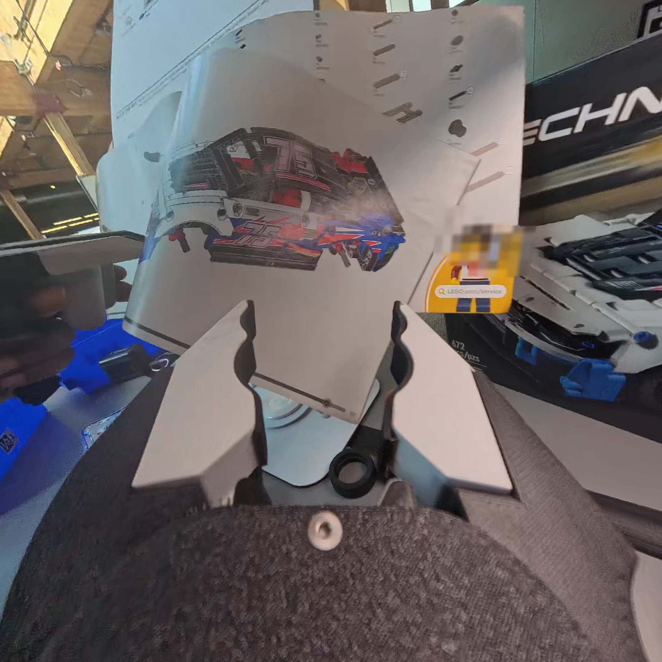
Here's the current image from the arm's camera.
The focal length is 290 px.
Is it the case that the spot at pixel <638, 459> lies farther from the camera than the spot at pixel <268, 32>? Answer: Yep
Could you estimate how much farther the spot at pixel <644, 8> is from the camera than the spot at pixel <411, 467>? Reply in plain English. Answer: With the spot at pixel <411, 467> set to zero depth, the spot at pixel <644, 8> sits at 51.3 in.
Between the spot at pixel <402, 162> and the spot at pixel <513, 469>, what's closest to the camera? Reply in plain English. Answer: Of the spot at pixel <513, 469> and the spot at pixel <402, 162>, the one nearer the lens is the spot at pixel <513, 469>.
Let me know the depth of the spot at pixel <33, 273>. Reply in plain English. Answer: The camera depth at the spot at pixel <33, 273> is 6.7 in.
